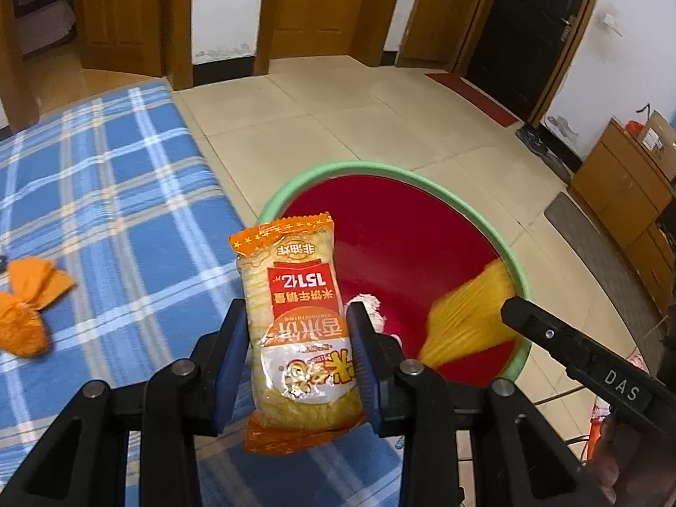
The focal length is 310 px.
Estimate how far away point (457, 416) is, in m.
0.06
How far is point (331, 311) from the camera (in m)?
0.11
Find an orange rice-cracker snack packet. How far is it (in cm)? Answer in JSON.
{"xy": [304, 386], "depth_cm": 9.4}
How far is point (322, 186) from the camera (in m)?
0.28
